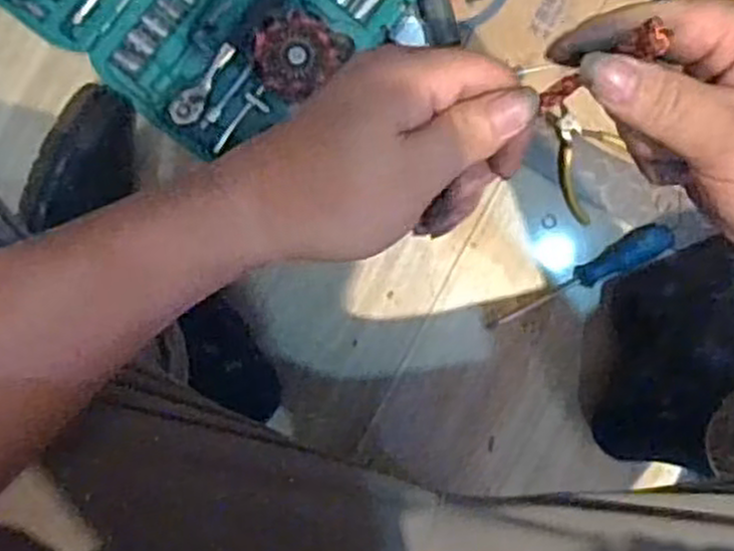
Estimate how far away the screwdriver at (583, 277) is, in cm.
75.8
